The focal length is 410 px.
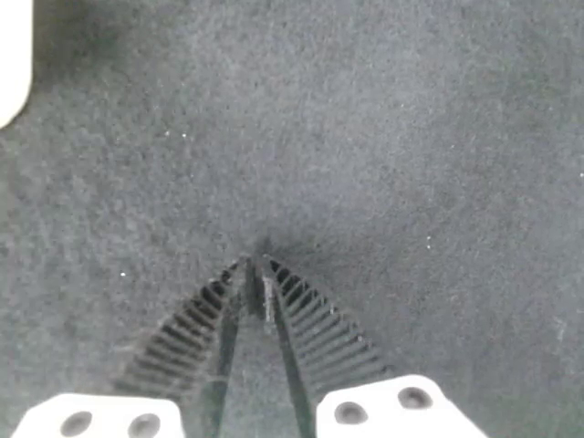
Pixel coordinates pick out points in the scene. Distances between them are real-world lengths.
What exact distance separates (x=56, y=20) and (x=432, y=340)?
14.6 centimetres

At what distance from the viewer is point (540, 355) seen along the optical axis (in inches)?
5.37

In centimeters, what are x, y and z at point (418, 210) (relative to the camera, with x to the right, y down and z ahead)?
(4.1, -0.1, 12.8)

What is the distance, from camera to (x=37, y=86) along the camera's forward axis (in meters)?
0.12

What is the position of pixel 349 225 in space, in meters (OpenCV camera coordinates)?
(0.019, 0.004, 0.127)

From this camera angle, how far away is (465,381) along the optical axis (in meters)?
0.14

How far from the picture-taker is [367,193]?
0.413 ft

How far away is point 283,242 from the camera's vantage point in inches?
4.93

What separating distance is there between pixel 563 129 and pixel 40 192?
0.16m

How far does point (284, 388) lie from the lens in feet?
0.42

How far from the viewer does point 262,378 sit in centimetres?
12.8

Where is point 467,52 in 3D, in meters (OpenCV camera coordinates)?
(0.054, -0.048, 0.124)

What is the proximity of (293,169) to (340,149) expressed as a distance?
0.01 metres

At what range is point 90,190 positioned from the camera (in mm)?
118

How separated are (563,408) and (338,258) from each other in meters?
0.09

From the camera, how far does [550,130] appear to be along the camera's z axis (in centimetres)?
12.9

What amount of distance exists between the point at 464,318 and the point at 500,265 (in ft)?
0.07

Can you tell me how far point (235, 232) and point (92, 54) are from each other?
64 millimetres
